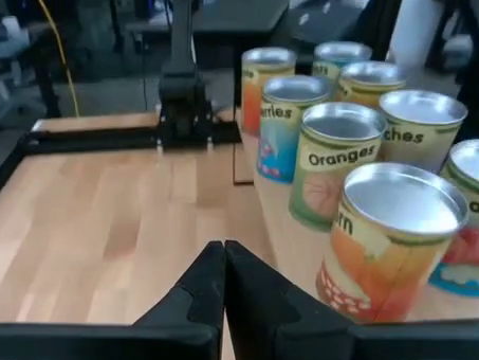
Tell me the end-effector-frame translation to the blue-labelled can near [293, 93]. -> 3.8 in to the right, 1.3 in up and 10.5 in forward
Would the jaws have to travel up or down in the wrist-cam image to be aimed directly at the greenish can near [342, 126]? -> Up
right of the claw: the greenish can near [342, 126]? -> Yes
Tell me whether the jaws would still fall short of the greenish can near [342, 126] once pushed 10 in along their axis. -> No
